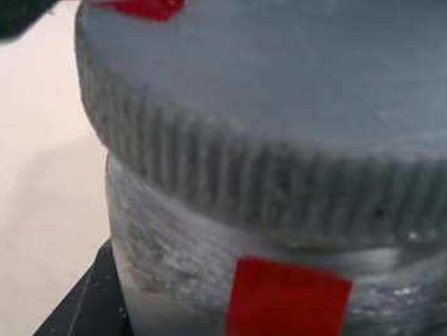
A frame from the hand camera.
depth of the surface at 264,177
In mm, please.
Approximately 47 millimetres
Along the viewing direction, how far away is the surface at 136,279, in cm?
Approximately 5.7 centimetres
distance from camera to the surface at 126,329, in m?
Approximately 0.063 metres
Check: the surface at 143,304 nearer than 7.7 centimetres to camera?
Yes
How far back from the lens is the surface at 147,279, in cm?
Approximately 5.6 centimetres
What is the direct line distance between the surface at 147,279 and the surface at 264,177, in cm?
Approximately 1.9 centimetres
